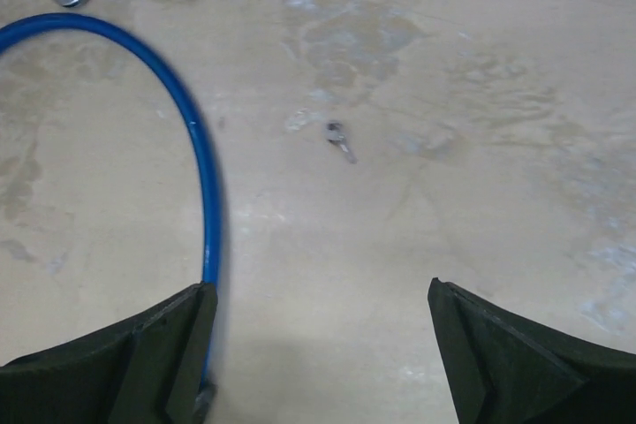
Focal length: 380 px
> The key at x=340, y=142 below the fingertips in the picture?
no
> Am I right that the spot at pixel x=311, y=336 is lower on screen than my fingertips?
yes
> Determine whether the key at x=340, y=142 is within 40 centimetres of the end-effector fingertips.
yes
